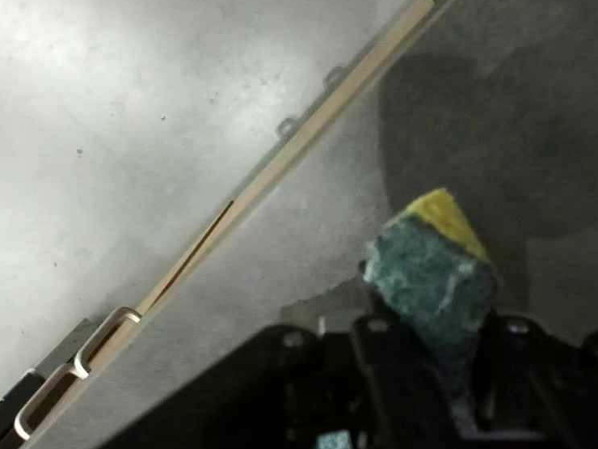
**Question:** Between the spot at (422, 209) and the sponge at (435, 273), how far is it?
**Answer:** 0.6 inches

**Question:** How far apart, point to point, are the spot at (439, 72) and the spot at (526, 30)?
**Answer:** 1.0 inches

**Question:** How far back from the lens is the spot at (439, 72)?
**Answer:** 6.9 inches

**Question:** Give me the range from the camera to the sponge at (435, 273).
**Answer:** 5.4 inches

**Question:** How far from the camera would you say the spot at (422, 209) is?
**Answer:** 5.6 inches

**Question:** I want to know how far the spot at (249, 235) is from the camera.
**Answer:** 8.2 inches

